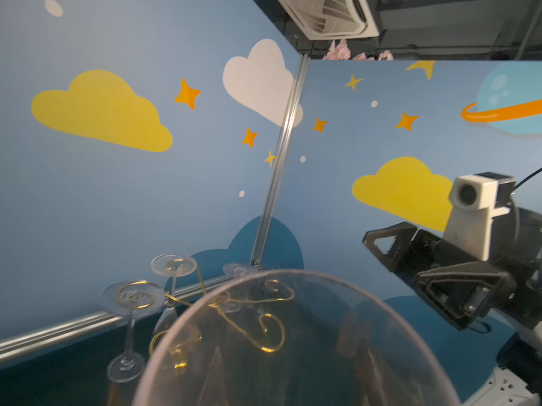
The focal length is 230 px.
How far off is the spot at pixel <29, 116> from whoever took this picture?
a) 42.8 cm
b) 92.9 cm
Answer: a
How far off is the spot at pixel <427, 281> from whoever took this picture?
a) 35.1 cm
b) 21.7 cm
Answer: b
How far off is the spot at pixel <124, 270> from whoever took this picture?
a) 62.4 cm
b) 9.9 cm
c) 33.8 cm
d) 18.3 cm
Answer: a
